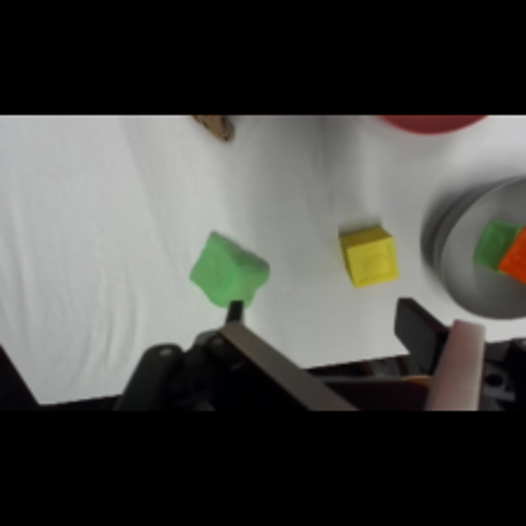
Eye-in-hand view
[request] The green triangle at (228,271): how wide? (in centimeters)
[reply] 9 cm.
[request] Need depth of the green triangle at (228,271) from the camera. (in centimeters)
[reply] 36 cm.
